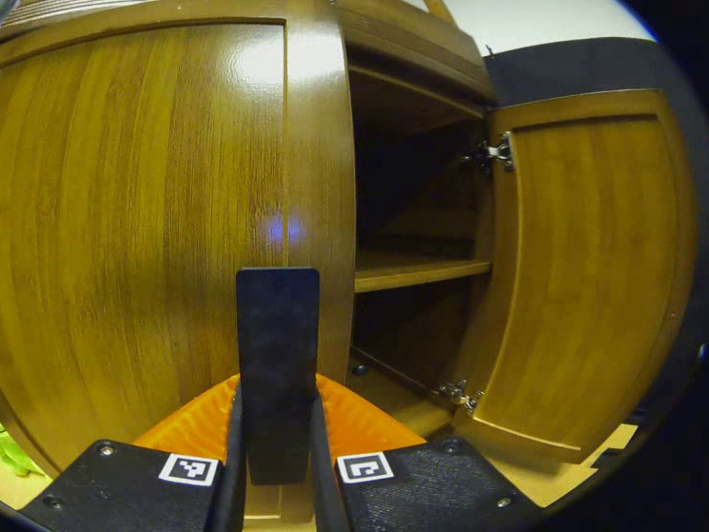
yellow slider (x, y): yellow slider not visible
